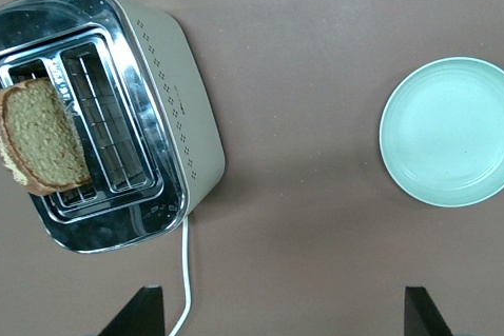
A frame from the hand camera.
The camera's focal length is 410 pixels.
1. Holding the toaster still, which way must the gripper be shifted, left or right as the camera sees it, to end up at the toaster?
left
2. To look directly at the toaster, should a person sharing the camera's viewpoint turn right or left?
left
